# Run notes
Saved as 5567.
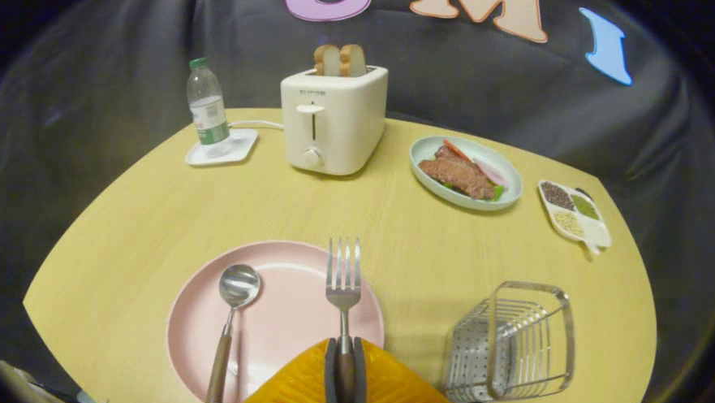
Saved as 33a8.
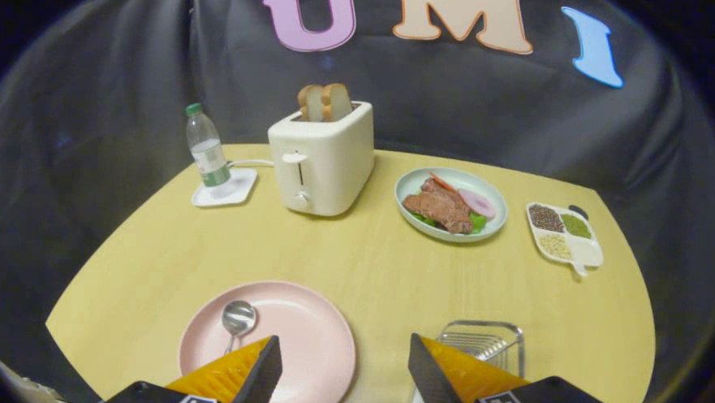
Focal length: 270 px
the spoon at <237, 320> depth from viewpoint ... 26.4 cm
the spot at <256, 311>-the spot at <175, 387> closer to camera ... the spot at <175, 387>
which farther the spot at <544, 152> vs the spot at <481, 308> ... the spot at <544, 152>
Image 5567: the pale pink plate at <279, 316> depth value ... 23.2 cm
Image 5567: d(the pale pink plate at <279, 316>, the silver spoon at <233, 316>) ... 4.7 cm
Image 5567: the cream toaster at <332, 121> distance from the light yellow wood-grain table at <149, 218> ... 34.0 cm
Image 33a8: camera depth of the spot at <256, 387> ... 7.8 cm
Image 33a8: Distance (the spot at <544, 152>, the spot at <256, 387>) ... 79.8 cm
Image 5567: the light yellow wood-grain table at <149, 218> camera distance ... 33.9 cm
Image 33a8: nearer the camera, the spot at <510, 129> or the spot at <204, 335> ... the spot at <204, 335>
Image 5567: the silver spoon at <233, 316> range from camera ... 21.1 cm
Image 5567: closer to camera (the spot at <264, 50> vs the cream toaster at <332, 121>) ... the cream toaster at <332, 121>
